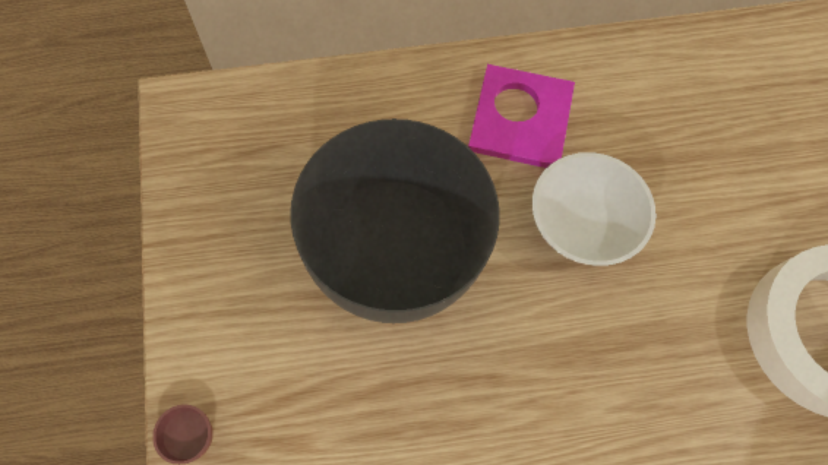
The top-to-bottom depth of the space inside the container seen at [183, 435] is 0.011m.
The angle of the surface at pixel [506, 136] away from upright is 90°.
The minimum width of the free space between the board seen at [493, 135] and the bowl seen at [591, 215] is 0.009m.
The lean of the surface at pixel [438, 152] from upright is 5°.
